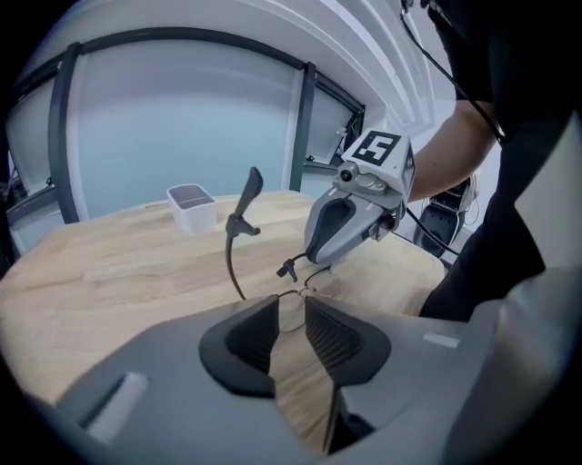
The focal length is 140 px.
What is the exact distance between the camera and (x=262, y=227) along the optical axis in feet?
1.15

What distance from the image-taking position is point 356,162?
162 millimetres

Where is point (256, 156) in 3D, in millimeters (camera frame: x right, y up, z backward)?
(-274, 580, -985)

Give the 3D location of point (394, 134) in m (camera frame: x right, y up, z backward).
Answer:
(0.128, 0.120, -0.126)

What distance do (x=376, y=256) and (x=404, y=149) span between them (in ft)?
0.82

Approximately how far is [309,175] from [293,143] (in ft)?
1.29

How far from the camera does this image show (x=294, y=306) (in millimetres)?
162

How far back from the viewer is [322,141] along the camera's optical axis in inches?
58.67

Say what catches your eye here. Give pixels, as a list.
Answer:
- white tub (193, 207)
- glasses (292, 313)

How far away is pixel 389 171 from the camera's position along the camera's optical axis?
0.13m

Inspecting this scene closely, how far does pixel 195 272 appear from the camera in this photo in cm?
18.2

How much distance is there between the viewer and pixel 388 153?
0.13m

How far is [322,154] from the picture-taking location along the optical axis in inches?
65.76

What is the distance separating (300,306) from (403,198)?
0.19 meters

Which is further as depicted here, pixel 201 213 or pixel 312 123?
pixel 312 123

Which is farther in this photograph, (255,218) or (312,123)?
(312,123)

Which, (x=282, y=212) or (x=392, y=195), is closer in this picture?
(x=392, y=195)

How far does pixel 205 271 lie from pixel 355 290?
24.0 cm
